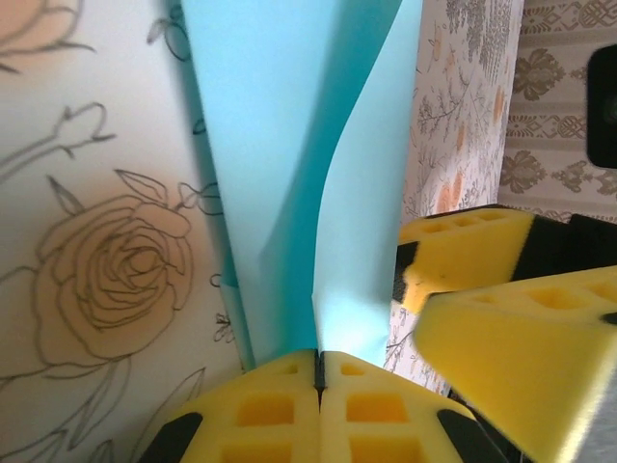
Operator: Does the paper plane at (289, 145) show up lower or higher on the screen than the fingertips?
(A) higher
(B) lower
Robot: (A)
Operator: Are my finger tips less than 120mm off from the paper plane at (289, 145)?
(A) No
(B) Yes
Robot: (B)
